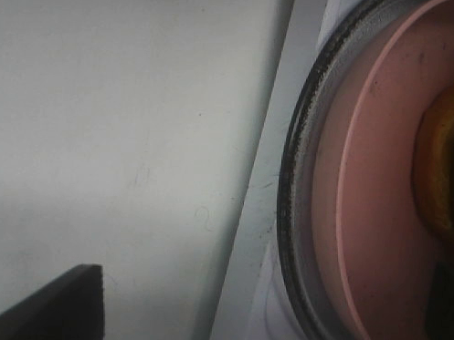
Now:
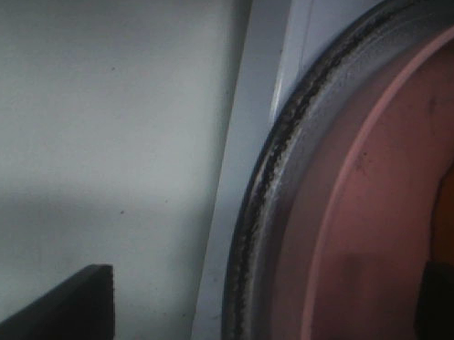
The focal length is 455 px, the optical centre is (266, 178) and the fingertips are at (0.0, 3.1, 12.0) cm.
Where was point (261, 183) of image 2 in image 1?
[310, 90]
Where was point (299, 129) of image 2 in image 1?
[335, 59]
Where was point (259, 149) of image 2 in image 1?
[310, 67]
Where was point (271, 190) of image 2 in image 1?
[315, 96]
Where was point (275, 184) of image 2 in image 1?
[318, 94]
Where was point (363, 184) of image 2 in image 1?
[373, 104]
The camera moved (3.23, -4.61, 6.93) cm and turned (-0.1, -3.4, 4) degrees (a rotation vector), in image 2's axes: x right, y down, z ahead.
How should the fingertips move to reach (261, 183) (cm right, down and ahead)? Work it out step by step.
Same point in image 1: (310, 90)
Lens distortion: small
Without the rotation = (310, 90) rotated by (0.1, 3.4, -4) degrees = (331, 85)
Parallax in y = 85 - 183 = -98 px
Pixels from centre = 85 - 178 = -93 px
Depth = (focal length * move down - pixels from centre * move ahead) / parallax = (455 * (-4.61) - (-93) * 6.93) / (-98) = (-2097.55 - (-644.49)) / (-98) = -1453.06 / (-98) = 14.8 cm
Right of the camera = (x - centre x) * depth / focal length = (261 - 266) * 14.8 / 455 = -0.2 cm
Down from the camera = (y - centre y) * depth / focal length = (183 - 178) * 14.8 / 455 = 0.2 cm
Offset = (right, down, depth) - fingertips = (-0.2, 0.2, 14.8) - (0.0, 3.1, 12.0) = (-0.2, -2.9, 2.8) cm
Between the fingers? no
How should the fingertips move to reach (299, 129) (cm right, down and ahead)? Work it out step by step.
Same point in image 1: (335, 59)
Lens distortion: small
Without the rotation = (335, 59) rotated by (0.1, 3.4, -4) degrees = (354, 51)
Parallax in y = 51 - 129 = -78 px
Pixels from centre = 51 - 178 = -127 px
Depth = (focal length * move down - pixels from centre * move ahead) / parallax = (455 * (-4.61) - (-127) * 6.93) / (-78) = (-2097.55 - (-880.11)) / (-78) = -1217.44 / (-78) = 15.6 cm
Right of the camera = (x - centre x) * depth / focal length = (299 - 266) * 15.6 / 455 = 1.1 cm
Down from the camera = (y - centre y) * depth / focal length = (129 - 178) * 15.6 / 455 = -1.7 cm
Offset = (right, down, depth) - fingertips = (1.1, -1.7, 15.6) - (0.0, 3.1, 12.0) = (1.1, -4.8, 3.6) cm
Between the fingers? no
